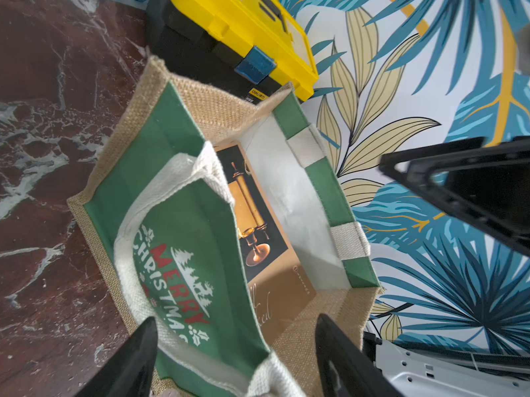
### If I want the jaws centered on the canvas bag at pixel [154, 199] vertically in the wrist view, how far up or down do I go?
up 0.9 in

### How far does the TCP still need to travel forward to reach the level of the canvas bag at pixel [154, 199]?
2.6 in

### What left-right shift would put the TCP in line with the canvas bag at pixel [154, 199]?
left 2.1 in

